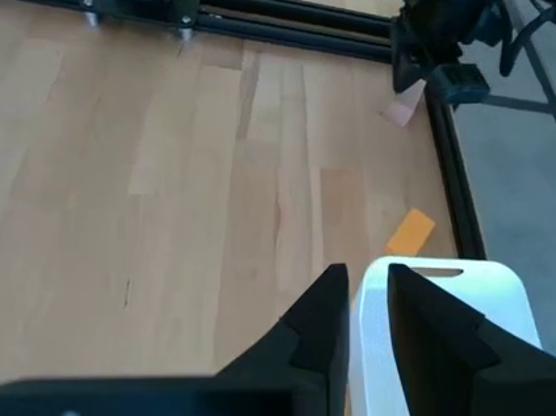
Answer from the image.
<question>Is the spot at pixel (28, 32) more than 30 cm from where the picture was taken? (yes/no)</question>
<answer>Yes</answer>
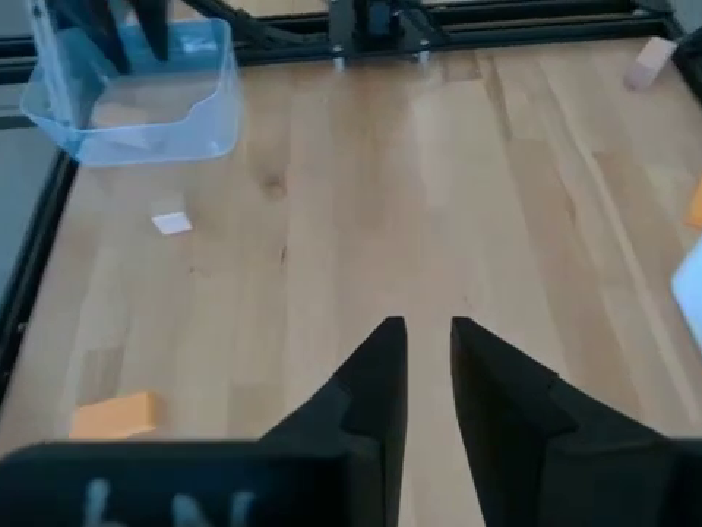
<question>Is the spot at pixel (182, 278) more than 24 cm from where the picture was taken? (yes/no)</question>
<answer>Yes</answer>
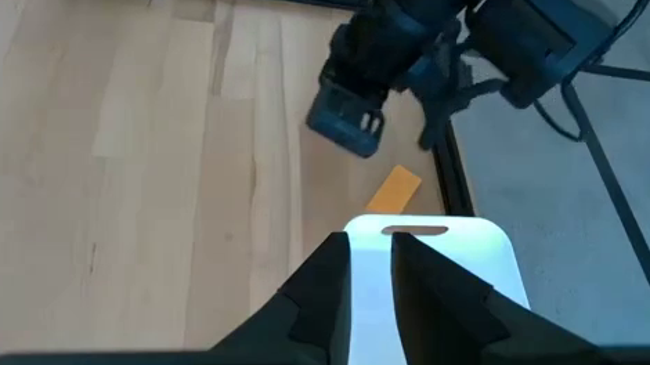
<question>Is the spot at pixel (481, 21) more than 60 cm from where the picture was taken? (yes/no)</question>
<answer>No</answer>
